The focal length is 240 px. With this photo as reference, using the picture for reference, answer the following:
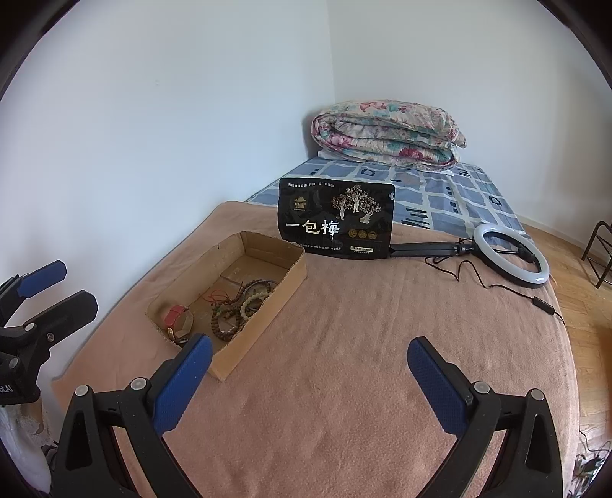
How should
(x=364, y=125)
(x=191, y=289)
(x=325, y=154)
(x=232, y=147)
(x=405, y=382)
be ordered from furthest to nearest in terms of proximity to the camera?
(x=325, y=154) → (x=364, y=125) → (x=232, y=147) → (x=191, y=289) → (x=405, y=382)

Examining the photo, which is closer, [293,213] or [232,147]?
[293,213]

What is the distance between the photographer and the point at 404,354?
302 millimetres

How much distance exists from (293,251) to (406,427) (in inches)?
13.23

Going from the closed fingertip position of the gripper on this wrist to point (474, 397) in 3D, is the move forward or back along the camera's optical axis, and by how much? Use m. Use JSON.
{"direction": "back", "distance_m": 0.071}

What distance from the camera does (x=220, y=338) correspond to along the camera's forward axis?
13.25 inches

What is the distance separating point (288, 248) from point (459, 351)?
0.343 meters

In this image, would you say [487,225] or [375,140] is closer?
[487,225]

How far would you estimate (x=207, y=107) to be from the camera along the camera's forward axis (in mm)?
522

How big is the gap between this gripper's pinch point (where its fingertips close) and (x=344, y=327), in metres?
0.235

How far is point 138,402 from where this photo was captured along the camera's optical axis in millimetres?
53

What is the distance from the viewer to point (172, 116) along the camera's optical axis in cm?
43.4

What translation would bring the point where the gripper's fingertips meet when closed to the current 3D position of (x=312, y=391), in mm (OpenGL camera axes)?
(5, -126, -145)

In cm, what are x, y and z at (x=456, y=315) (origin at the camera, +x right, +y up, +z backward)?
(25.6, -8.6, -34.2)

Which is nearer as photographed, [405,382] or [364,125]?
[405,382]

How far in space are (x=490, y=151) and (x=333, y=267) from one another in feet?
4.838

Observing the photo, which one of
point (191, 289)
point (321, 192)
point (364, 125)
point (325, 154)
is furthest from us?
point (325, 154)

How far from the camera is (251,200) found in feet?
2.554

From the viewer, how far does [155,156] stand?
1.433 feet

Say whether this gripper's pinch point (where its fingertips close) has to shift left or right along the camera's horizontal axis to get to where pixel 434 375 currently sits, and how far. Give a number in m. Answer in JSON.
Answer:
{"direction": "right", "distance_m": 0.051}

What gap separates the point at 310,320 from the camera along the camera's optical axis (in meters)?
0.367

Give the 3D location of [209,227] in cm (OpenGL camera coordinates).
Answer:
(-27.5, 10.6, -61.3)

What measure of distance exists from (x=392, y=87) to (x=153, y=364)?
5.562ft

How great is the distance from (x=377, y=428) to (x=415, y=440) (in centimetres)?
5.3

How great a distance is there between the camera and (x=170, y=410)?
2.50 inches

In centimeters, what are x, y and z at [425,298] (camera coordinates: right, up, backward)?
(21.0, -5.8, -38.0)

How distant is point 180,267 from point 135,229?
15.2 centimetres
